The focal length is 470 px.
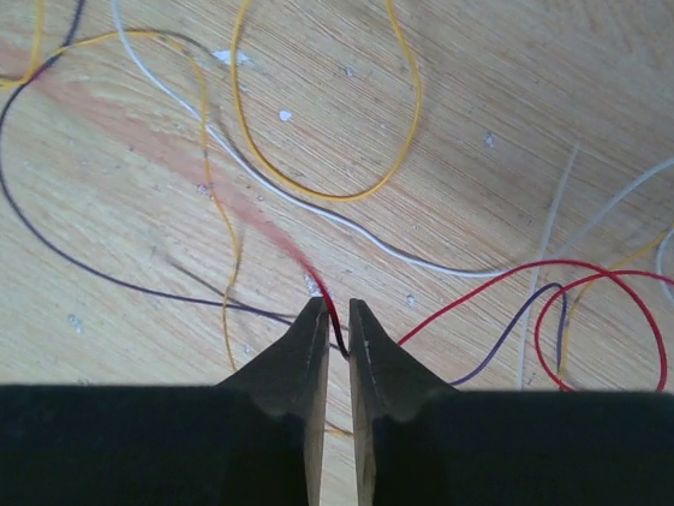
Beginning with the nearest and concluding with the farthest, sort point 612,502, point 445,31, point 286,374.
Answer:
point 612,502 < point 286,374 < point 445,31

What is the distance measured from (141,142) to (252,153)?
0.183 ft

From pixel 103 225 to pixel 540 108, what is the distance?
0.217m

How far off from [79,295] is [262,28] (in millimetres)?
170

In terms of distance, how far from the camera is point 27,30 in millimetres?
223

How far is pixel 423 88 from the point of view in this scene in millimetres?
203

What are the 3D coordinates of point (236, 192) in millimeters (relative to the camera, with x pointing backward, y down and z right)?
(-229, -29, -49)

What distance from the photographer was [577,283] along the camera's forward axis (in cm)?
21.5

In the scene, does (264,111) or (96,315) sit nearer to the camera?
(264,111)

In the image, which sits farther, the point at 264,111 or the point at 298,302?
the point at 298,302

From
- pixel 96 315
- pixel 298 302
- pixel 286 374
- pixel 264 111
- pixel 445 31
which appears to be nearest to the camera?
pixel 286 374

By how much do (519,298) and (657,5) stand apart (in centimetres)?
13.3

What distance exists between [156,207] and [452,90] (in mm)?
152

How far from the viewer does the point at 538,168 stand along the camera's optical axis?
8.05 inches

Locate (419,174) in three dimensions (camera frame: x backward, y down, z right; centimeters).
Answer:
(-21.3, -3.5, 3.8)

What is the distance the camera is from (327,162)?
0.717 ft

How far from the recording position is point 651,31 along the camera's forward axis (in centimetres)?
18.4

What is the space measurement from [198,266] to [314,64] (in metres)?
0.114

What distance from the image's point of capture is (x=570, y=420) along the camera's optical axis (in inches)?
1.28

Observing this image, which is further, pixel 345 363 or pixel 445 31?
pixel 345 363

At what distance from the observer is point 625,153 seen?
0.197 meters

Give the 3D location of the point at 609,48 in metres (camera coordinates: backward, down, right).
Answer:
(-0.188, -0.084, 0.111)

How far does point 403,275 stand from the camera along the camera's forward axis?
0.747 feet
